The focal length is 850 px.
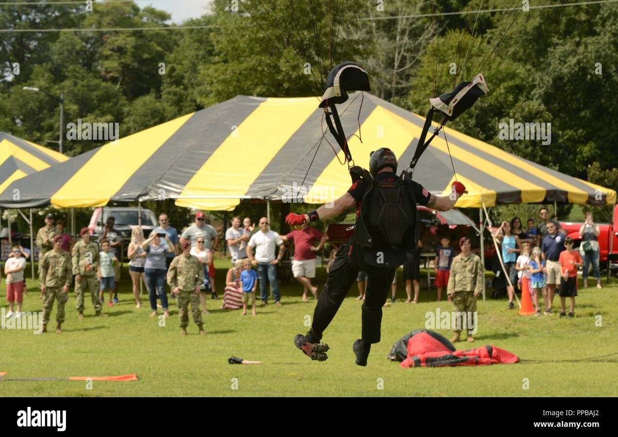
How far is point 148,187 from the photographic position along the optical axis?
65.3 ft

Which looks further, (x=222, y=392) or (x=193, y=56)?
(x=193, y=56)

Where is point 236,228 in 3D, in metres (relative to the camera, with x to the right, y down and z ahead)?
(-1.59, 0.23, 18.78)

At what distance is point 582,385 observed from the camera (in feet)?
36.4

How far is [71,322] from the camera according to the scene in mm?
17199

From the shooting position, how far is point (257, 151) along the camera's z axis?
2090 centimetres

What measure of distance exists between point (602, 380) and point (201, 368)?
563 centimetres

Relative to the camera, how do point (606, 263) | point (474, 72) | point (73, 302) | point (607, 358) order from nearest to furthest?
point (607, 358)
point (73, 302)
point (606, 263)
point (474, 72)

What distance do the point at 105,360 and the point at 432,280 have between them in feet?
35.3

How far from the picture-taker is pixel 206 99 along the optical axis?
38.4 metres

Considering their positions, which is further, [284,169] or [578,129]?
[578,129]

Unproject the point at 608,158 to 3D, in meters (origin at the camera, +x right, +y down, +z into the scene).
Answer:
(14.67, -2.92, 41.61)

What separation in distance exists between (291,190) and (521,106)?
76.8 ft

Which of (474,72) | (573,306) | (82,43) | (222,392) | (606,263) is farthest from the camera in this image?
(82,43)

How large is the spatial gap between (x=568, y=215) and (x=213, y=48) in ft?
110

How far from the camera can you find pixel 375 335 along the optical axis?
24.0ft

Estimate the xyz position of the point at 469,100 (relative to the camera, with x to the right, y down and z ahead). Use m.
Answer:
(1.32, -0.97, 6.99)

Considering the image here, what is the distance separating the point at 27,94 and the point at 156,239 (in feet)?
171

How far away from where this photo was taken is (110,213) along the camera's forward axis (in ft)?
93.7

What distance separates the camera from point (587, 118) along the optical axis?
135ft

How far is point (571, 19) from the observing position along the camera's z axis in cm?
4342

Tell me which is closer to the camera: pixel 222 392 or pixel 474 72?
pixel 222 392

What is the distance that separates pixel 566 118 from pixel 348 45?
13073 mm
